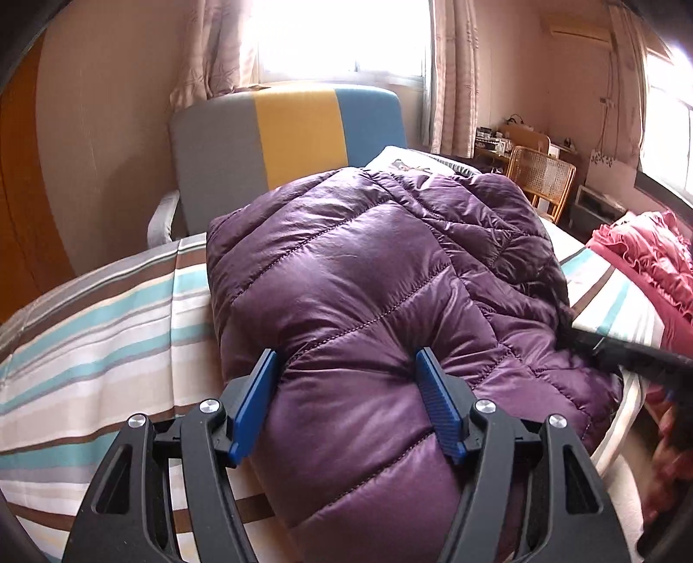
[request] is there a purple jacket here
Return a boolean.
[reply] true
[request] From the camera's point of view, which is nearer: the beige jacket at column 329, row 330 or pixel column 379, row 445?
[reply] I can't tell, because I don't see any beige jacket.
